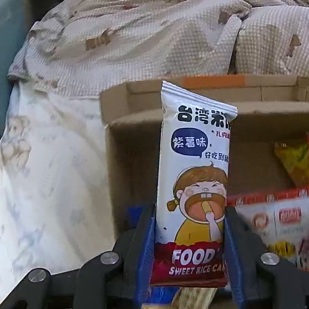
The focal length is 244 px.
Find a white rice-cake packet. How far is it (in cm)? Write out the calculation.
Pixel: (195, 186)
Edge pixels: (158, 183), (226, 188)
Apparent size = √((226 − 158)² + (188 − 183)²) = 68 px
Actual size ≈ 3.2 cm
Depth = focal length × actual size / apparent size = 244 × 3.2 / 68 = 11.5 cm
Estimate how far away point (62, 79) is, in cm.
45.2
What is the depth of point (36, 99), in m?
0.421
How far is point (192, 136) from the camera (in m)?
0.112
